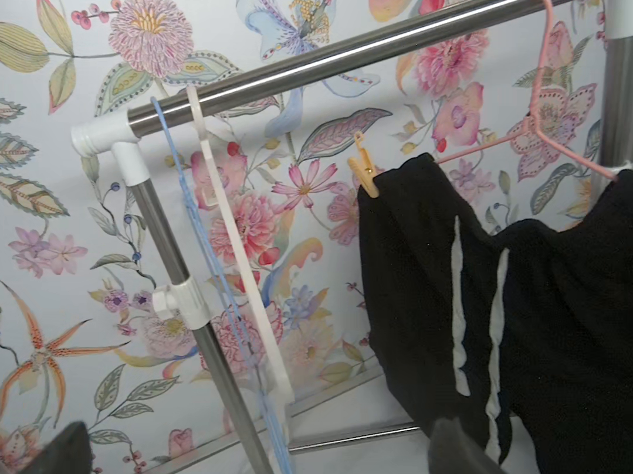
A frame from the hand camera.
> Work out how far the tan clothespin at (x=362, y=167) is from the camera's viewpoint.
~483 millimetres.
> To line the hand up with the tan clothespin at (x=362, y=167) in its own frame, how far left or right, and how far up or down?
124 millimetres to the right, 75 millimetres down.
